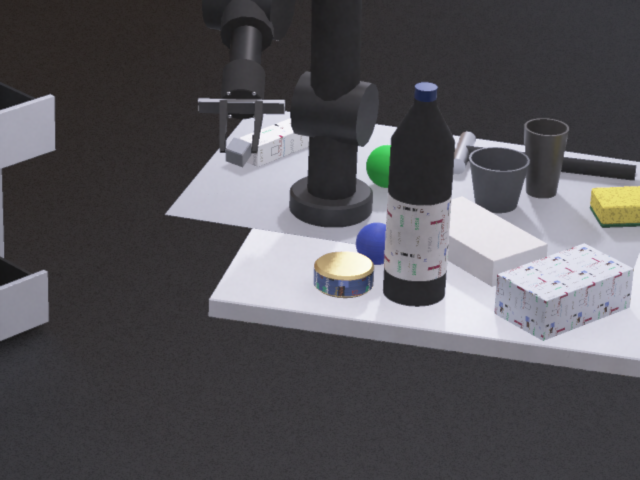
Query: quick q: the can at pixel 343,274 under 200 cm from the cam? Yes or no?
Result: no
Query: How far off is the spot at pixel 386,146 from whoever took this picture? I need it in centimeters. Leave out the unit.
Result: 346
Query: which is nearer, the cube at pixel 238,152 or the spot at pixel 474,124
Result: cube at pixel 238,152
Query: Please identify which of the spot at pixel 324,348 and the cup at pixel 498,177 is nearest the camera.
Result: cup at pixel 498,177
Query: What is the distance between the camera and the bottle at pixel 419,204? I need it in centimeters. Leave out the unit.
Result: 307
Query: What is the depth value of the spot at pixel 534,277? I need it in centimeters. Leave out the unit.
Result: 310
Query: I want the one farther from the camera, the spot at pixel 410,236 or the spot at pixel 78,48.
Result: spot at pixel 78,48
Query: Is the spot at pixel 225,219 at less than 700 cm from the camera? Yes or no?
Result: yes
